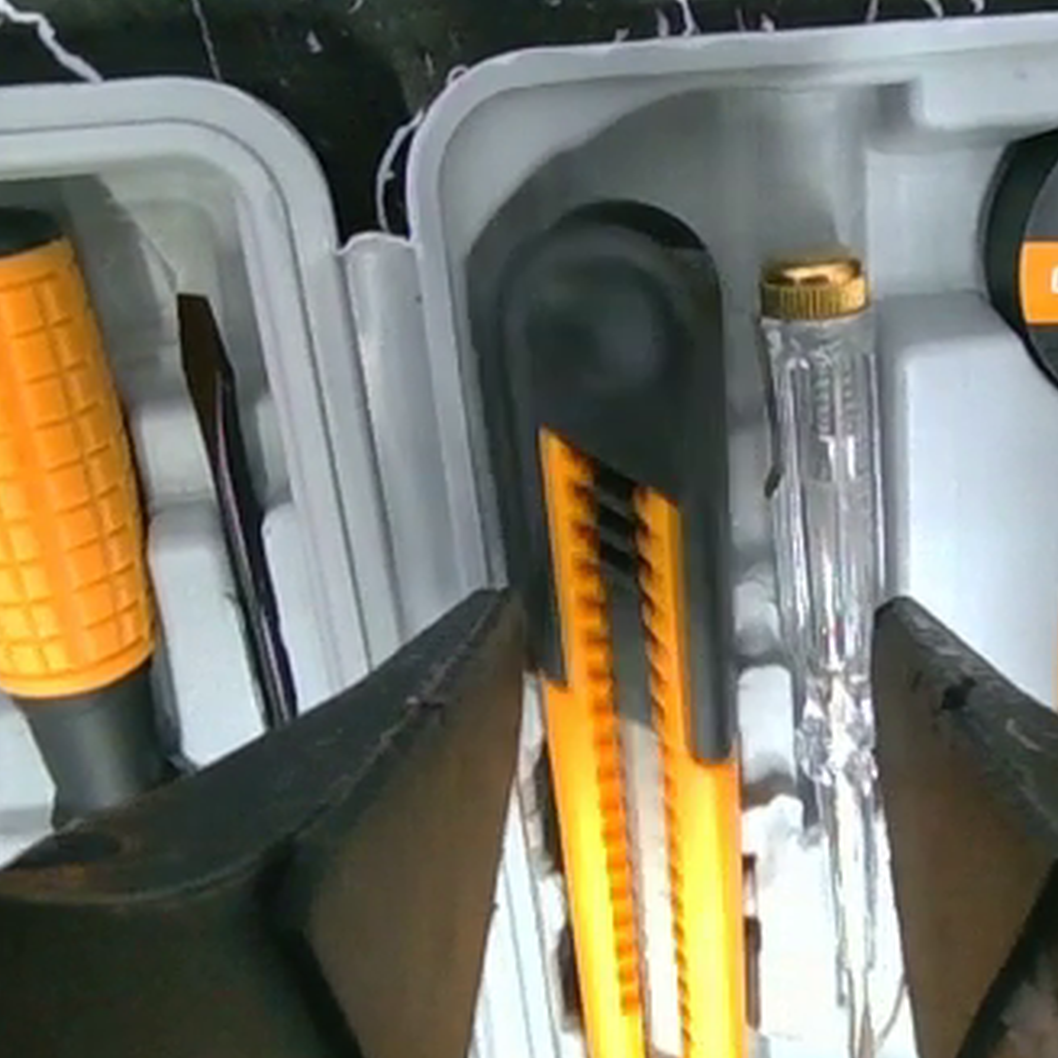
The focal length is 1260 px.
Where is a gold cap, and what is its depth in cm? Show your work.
Location: (808, 285)
Edges: (761, 290), (867, 283)
Size in the image = sqrt((867 - 761)**2 + (290 - 283)**2) = 106 px
Actual size ~ 1.3 cm
Distance = focal length * actual size / size in the image = 1260 * 1.3 / 106 = 15.5 cm
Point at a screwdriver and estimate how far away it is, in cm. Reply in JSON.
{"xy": [4, 391], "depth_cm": 13.5}
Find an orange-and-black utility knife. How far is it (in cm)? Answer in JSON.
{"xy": [598, 304], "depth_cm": 13.9}
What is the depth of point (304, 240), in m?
0.14
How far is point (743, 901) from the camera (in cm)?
18.6
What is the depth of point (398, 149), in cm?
15.4
